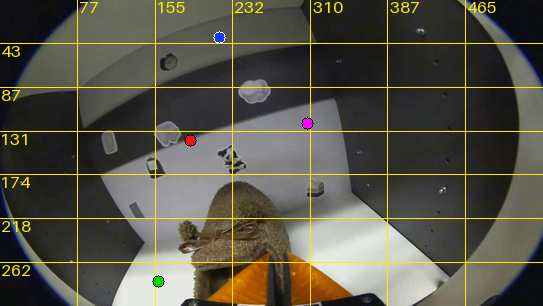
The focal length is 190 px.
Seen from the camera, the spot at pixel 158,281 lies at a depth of 20.0 cm.
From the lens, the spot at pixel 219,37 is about 24.8 cm away.
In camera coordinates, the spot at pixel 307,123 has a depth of 30.6 cm.
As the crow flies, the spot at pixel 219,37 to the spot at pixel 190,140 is 20.5 cm.
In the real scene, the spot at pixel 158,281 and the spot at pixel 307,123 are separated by 40.3 cm, point to point.
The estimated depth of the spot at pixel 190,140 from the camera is 28.9 cm.
